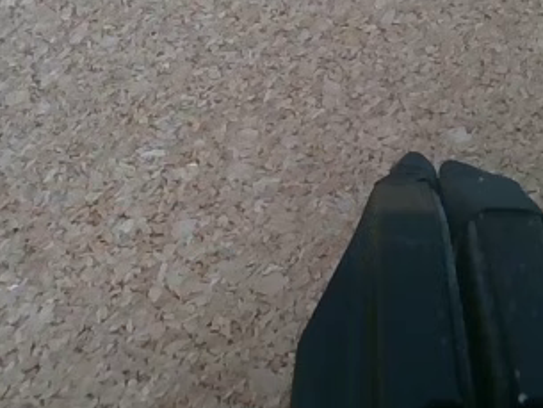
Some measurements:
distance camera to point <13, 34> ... 134 mm
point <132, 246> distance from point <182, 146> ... 18 mm
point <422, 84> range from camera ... 116 mm
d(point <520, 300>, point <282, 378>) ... 39 mm
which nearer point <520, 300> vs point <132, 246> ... point <520, 300>
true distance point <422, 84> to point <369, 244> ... 49 mm
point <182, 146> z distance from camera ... 116 mm
